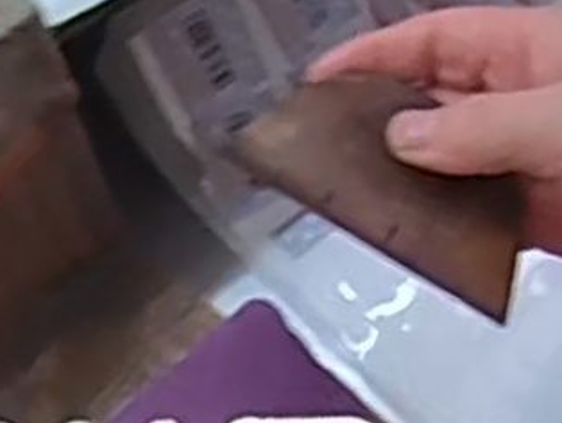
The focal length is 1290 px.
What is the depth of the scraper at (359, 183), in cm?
36.8
